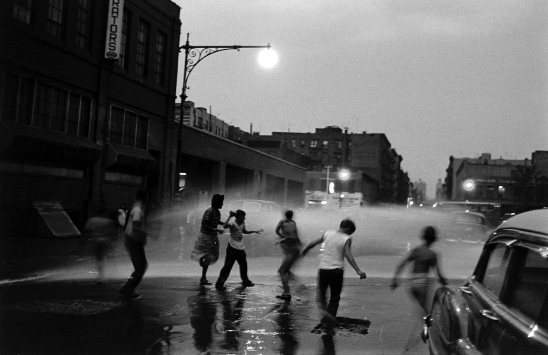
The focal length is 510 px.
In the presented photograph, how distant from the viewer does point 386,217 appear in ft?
146

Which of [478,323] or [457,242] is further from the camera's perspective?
[457,242]

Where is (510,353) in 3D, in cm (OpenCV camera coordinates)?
(126, 94, 273)

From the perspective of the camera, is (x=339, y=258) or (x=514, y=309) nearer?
(x=514, y=309)

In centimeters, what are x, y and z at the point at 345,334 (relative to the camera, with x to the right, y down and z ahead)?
(92, 203, 659)

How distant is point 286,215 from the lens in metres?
10.3

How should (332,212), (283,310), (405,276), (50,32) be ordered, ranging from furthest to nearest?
(332,212), (50,32), (405,276), (283,310)

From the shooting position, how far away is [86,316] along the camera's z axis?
6949 millimetres

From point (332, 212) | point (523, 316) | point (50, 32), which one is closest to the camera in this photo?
point (523, 316)

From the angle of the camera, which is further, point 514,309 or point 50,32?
point 50,32

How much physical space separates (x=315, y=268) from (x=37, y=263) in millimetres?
7095

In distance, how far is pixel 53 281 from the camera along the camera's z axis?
10047mm

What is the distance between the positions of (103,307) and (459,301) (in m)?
5.52

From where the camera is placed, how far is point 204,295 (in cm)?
885

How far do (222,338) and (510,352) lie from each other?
4.04m

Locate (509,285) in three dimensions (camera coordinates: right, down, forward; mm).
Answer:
(1485, 682, 3229)

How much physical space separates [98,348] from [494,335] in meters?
4.19

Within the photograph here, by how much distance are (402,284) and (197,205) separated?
73.7ft

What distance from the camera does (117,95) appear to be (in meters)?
23.9

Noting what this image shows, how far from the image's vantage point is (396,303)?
8.98 meters

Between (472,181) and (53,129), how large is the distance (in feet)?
64.6

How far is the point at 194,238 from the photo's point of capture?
21.4 meters

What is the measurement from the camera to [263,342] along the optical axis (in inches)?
239
